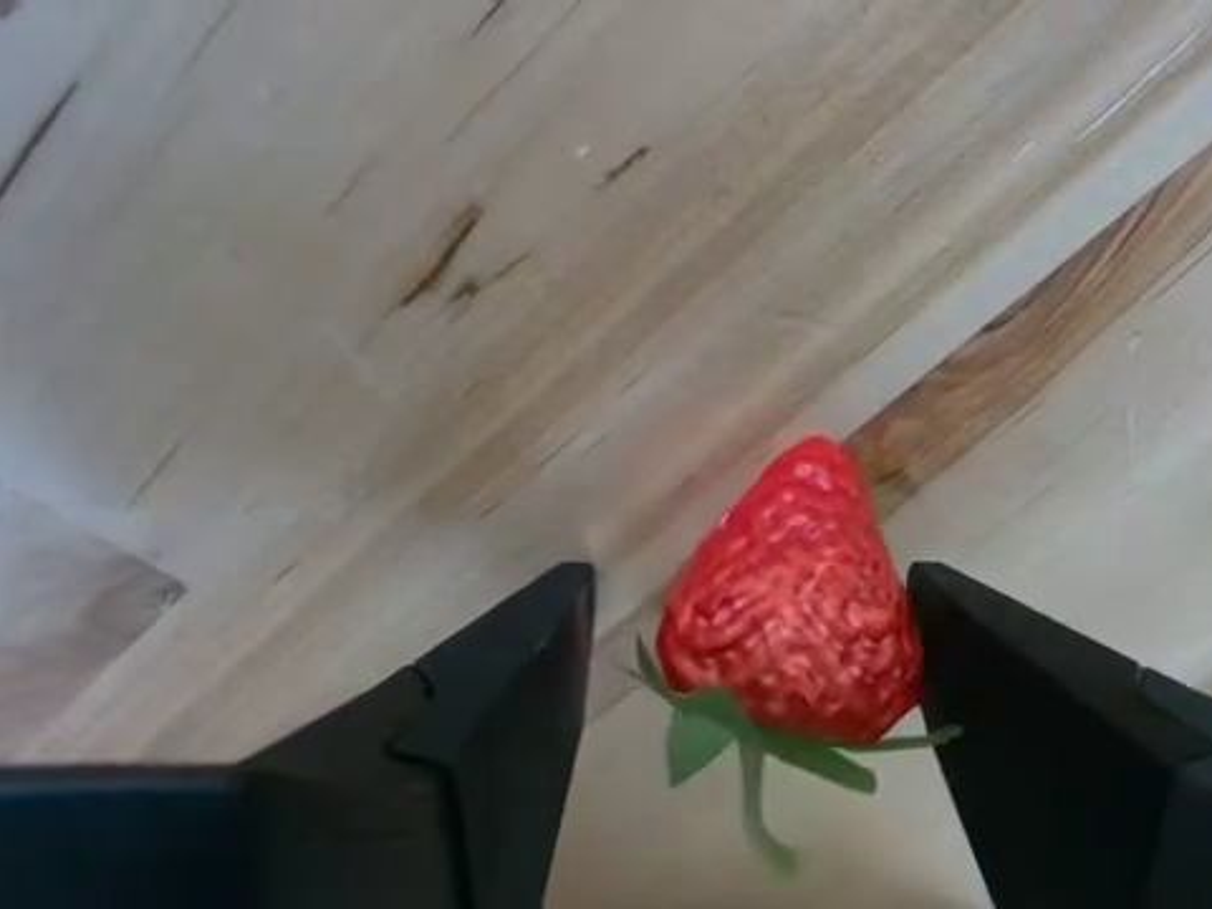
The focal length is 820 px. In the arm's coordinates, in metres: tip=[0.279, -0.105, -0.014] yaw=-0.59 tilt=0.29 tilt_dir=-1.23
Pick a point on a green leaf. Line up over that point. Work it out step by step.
Green leaf: at (778, 857)
Where the gripper would land: (763, 605)
Gap right in the image ≈ 0.008 m
Gap up in the image ≈ -0.067 m
Image right, in the arm's axes = (cos(yaw), sin(yaw)) = (cos(-0.59), sin(-0.59)) = (0.831, -0.556)
Image up, in the arm's axes = (-sin(yaw), cos(yaw)) = (0.556, 0.831)
Move = gap right × image right + gap up × image up = 0.008 × (0.831, -0.556) + (-0.067) × (0.556, 0.831) = (-0.031, -0.060) m
Target = tip + move = (0.279, -0.105) + (-0.031, -0.060) = (0.248, -0.165) m
Length of the move = √((-0.031)² + (-0.060)²) = 0.068 m
Already lined up (within 0.02 m)? 0.068 ≥ 0.02, so no
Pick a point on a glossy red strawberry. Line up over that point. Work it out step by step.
Glossy red strawberry: at (786, 629)
Where the gripper would land: (763, 605)
Gap right in the image ≈ -0.004 m
Gap up in the image ≈ 0.012 m (measured in the arm's xy plane; from this camera angle, the point appears below the landing spot)
Image right, in the arm's axes = (cos(yaw), sin(yaw)) = (cos(-0.59), sin(-0.59)) = (0.831, -0.556)
Image up, in the arm's axes = (-sin(yaw), cos(yaw)) = (0.556, 0.831)
Move = gap right × image right + gap up × image up = -0.004 × (0.831, -0.556) + 0.012 × (0.556, 0.831) = (0.003, 0.012) m
Target = tip + move = (0.279, -0.105) + (0.003, 0.012) = (0.282, -0.093) m
Length of the move = √(0.003² + 0.012²) = 0.012 m
Already lined up (within 0.02 m)? 0.012 < 0.02, so yes
